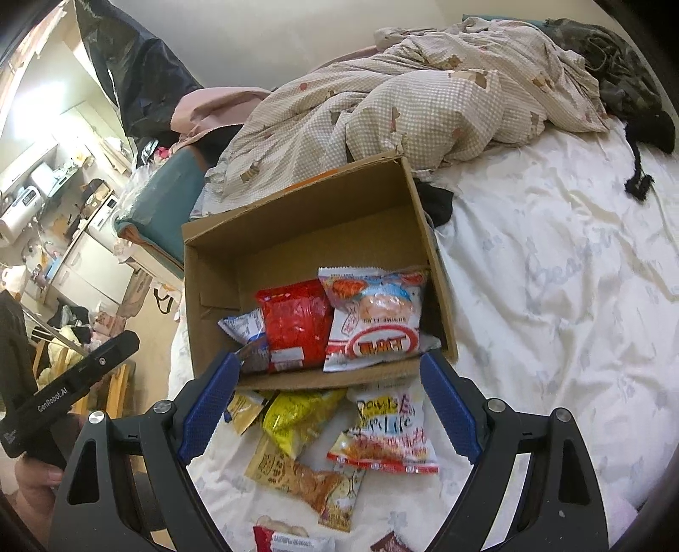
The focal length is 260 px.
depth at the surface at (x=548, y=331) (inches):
7.8
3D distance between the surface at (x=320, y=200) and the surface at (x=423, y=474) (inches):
11.8
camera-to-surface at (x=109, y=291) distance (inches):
76.0
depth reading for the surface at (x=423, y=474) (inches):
7.5
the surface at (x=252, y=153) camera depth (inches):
25.0
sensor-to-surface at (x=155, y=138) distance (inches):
31.6
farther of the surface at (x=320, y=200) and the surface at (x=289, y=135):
surface at (x=289, y=135)
